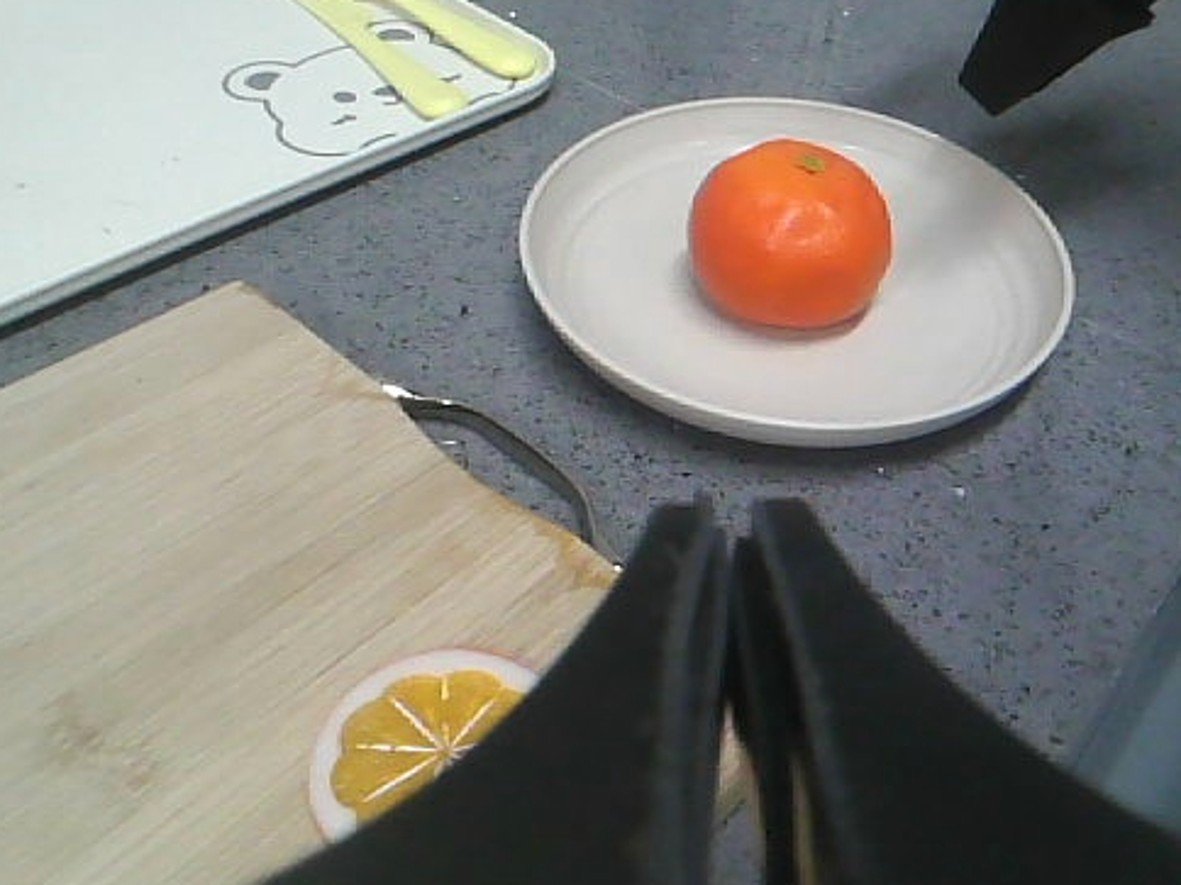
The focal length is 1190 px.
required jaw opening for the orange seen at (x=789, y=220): 7.2 cm.
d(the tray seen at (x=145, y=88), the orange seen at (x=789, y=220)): 30.3 cm.
